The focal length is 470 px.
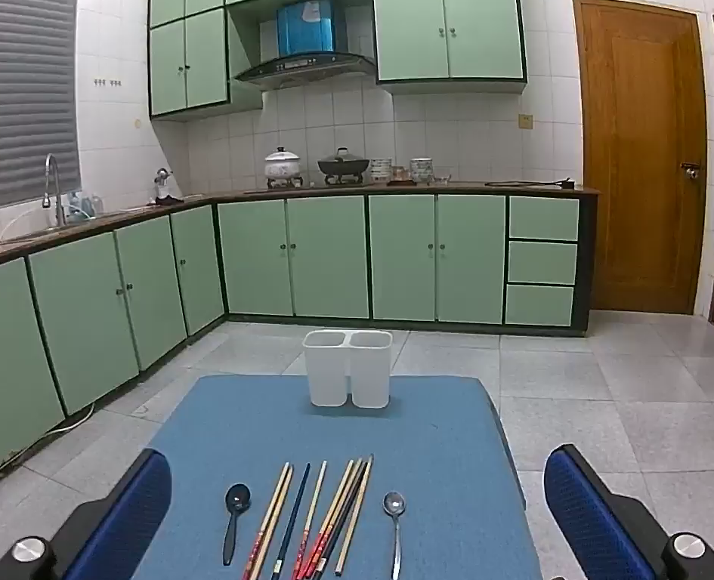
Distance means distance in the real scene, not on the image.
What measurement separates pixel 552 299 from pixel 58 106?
9.529 ft

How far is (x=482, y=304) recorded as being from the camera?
2.446 m

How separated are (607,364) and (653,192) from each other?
129.1cm

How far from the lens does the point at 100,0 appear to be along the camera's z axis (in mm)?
2145

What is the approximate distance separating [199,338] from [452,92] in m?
2.153

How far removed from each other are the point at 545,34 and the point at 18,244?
3.022 metres

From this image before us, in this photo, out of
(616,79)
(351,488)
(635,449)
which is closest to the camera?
(351,488)

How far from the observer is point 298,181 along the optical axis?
9.265ft

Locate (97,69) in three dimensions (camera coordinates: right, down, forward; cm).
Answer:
(-156.3, -135.7, 226.0)

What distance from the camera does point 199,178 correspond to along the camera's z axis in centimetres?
329.2

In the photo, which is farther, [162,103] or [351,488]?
[162,103]

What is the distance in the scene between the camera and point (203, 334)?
8.841ft

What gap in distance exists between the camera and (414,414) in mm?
786

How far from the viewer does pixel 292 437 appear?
73.4cm

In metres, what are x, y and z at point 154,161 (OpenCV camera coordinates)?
(-1.385, -0.894, 2.893)

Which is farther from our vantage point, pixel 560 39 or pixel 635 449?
pixel 560 39

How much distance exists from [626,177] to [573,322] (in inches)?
41.62

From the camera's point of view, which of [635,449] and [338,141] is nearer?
[635,449]

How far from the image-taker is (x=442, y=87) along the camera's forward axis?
2.490 meters

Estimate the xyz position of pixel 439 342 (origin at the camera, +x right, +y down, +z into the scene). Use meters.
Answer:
(0.435, 0.276, 2.418)

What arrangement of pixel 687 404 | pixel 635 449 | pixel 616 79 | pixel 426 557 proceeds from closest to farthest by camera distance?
pixel 426 557
pixel 635 449
pixel 687 404
pixel 616 79

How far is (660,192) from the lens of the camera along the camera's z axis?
2.475m

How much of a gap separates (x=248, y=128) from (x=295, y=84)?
1.535 feet
